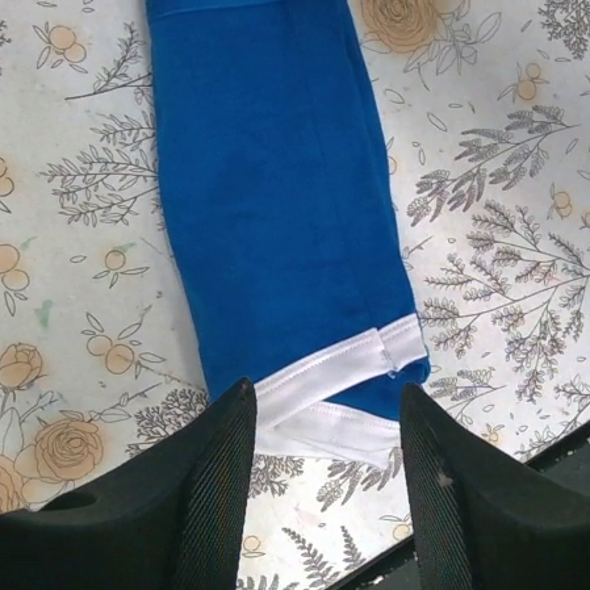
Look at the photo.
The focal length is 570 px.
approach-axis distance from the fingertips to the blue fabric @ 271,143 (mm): 133
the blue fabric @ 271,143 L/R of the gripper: left
